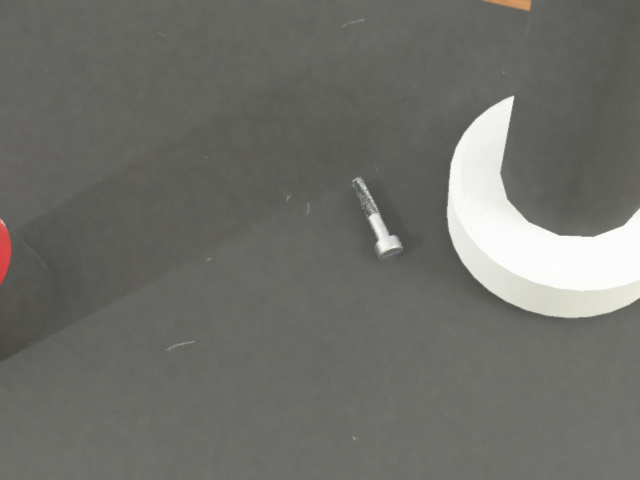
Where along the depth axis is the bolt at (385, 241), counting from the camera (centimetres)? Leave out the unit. 31.1
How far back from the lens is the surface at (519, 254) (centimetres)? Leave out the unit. 27.5
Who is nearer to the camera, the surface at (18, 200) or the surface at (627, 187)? surface at (627, 187)
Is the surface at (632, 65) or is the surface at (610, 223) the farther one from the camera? surface at (610, 223)
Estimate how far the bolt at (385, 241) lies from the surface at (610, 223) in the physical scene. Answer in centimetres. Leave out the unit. 9.0
